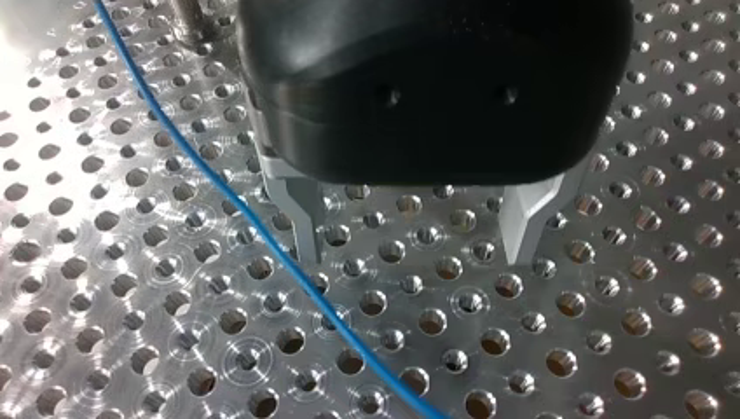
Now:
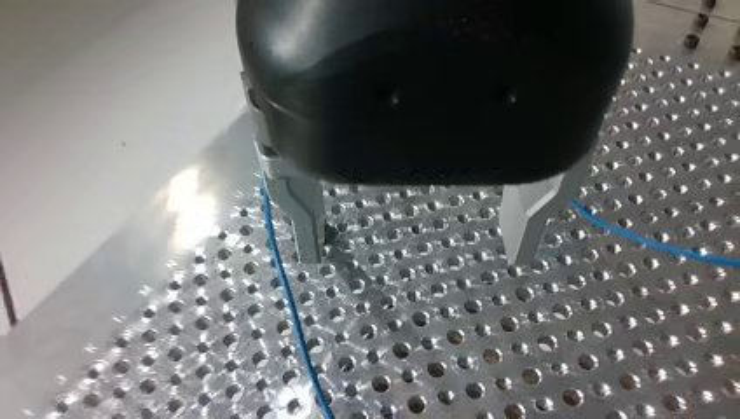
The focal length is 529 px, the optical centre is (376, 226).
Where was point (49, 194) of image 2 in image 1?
out of view
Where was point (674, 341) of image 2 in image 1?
[638, 78]
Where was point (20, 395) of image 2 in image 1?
out of view
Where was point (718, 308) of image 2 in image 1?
[677, 40]
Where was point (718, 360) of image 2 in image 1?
[688, 90]
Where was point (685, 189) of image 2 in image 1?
out of view
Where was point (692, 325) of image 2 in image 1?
[654, 60]
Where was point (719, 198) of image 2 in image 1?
out of view
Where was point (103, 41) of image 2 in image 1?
out of view
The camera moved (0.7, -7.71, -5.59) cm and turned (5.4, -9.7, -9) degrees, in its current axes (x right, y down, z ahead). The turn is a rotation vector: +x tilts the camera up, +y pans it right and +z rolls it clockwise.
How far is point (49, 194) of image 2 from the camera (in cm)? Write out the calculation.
Same point in image 1: out of view, so can't triangulate
Estimated depth ≈ 35.6 cm
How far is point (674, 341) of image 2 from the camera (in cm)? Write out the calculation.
Same point in image 1: (638, 78)
Lens distortion: small
With the camera's turn undone = (638, 78) rotated by (-5.4, 9.7, 9) degrees = (773, 171)
Shift in y = 171 - 341 = -170 px
Pixels from centre = 171 - 226 = -55 px
Depth = (focal length * move down - pixels from centre * move ahead) / shift = (529 * (-7.71) - (-55) * (-5.59)) / (-170) = (-4078.59 - 307.45) / (-170) = -4386.04 / (-170) = 25.8 cm
